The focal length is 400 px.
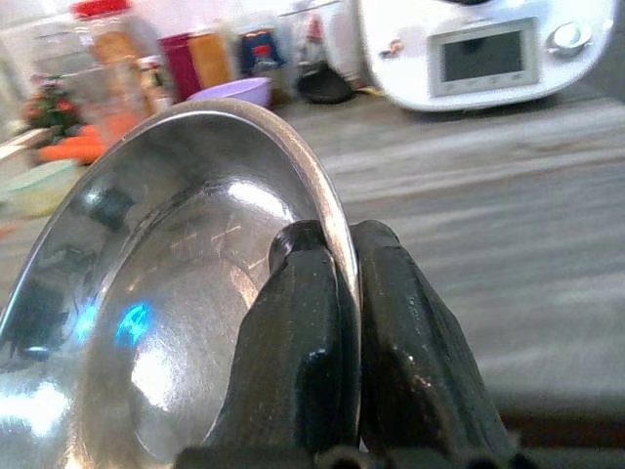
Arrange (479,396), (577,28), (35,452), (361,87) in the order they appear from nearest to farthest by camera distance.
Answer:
1. (479,396)
2. (35,452)
3. (577,28)
4. (361,87)

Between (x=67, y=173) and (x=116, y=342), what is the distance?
434 millimetres

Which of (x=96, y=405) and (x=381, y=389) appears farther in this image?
(x=96, y=405)

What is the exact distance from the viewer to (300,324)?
61 millimetres

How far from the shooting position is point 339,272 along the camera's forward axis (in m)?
0.077

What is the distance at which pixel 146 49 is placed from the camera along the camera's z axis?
79.7 cm

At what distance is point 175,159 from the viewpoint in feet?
0.504

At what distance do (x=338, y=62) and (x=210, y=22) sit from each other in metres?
0.294

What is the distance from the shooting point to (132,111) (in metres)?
0.544

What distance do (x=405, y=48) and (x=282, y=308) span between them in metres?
0.494

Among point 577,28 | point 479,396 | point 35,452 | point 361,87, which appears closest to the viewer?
point 479,396

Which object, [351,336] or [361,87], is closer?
[351,336]

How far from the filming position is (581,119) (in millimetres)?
405

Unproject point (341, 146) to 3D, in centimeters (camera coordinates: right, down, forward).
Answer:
(3.9, -10.8, 51.5)

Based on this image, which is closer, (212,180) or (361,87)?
(212,180)

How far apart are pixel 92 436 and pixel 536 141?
1.369ft

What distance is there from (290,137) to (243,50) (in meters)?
0.687

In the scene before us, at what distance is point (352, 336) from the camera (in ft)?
0.233

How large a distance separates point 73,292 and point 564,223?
0.924 ft

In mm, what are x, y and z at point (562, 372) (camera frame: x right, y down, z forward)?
(106, 60, 166)

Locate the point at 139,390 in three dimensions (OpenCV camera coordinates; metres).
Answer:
(-0.064, 0.060, 0.148)

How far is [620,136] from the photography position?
0.351 m

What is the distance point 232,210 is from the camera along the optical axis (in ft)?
0.489
